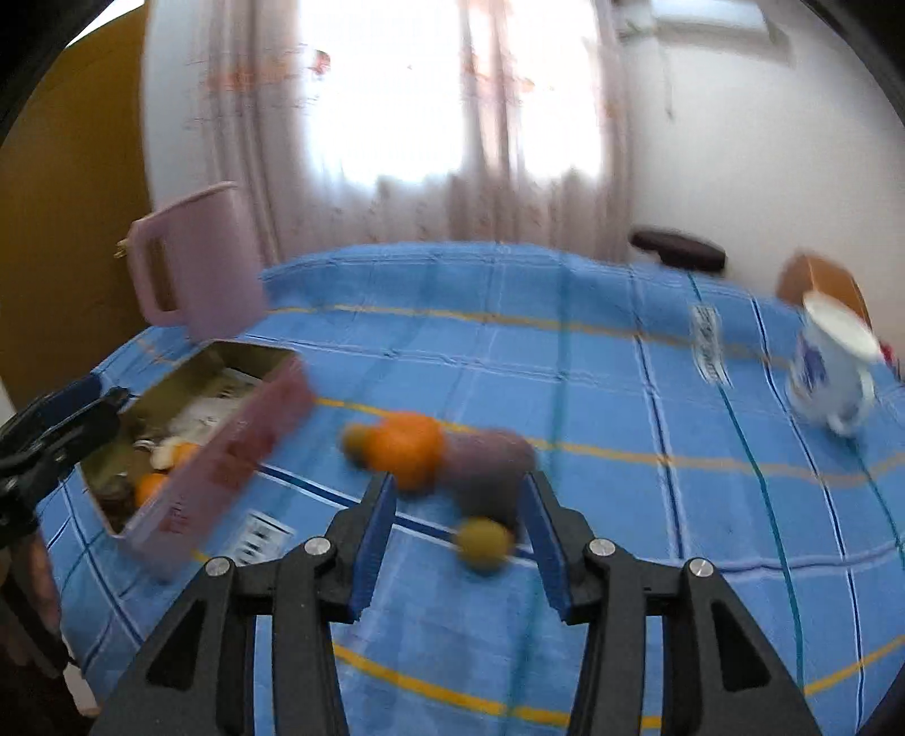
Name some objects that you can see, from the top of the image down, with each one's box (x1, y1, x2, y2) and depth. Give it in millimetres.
- pink plastic pitcher: [127, 182, 267, 341], 340 mm
- dark round stool: [630, 229, 726, 274], 1486 mm
- pink box: [82, 341, 314, 579], 268 mm
- orange fruit: [367, 412, 445, 494], 183 mm
- small yellow-green fruit: [341, 423, 376, 468], 208 mm
- orange fruit: [173, 441, 200, 468], 176 mm
- small yellow-green fruit: [455, 517, 515, 575], 149 mm

